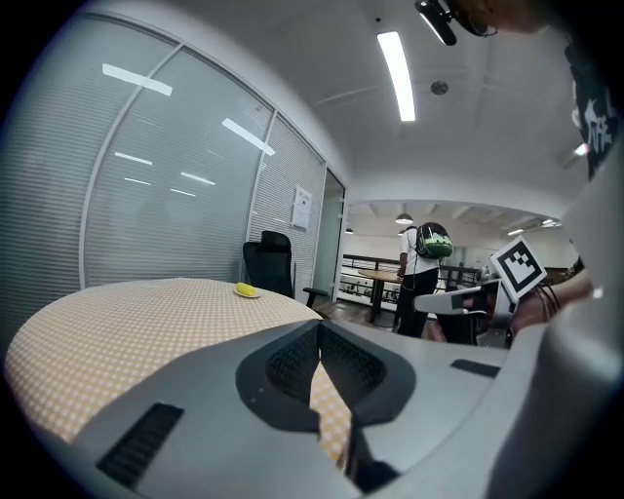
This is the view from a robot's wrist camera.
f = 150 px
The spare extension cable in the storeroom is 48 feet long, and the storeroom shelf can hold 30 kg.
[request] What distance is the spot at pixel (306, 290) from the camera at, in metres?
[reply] 1.32
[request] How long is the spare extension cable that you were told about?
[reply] The spare extension cable is 48 feet long.
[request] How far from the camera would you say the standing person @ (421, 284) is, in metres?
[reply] 1.32
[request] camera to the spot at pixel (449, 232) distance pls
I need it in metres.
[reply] 2.78
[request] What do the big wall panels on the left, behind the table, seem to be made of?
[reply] They seem to be made of glass in metal frames.
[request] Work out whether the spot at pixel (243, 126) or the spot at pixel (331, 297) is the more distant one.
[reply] spot at pixel (331, 297)
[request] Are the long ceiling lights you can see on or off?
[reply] On
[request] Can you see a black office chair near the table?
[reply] Yes, there is a black office chair beside the table.
